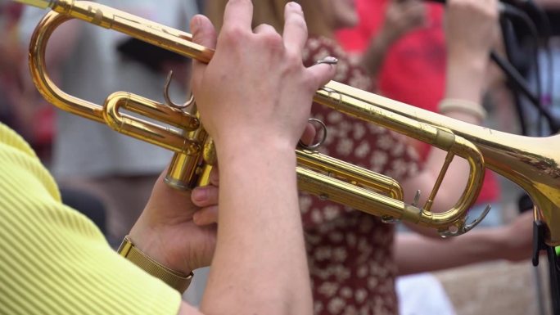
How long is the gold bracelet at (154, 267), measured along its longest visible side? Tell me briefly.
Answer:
Best guess, 6.2 centimeters.
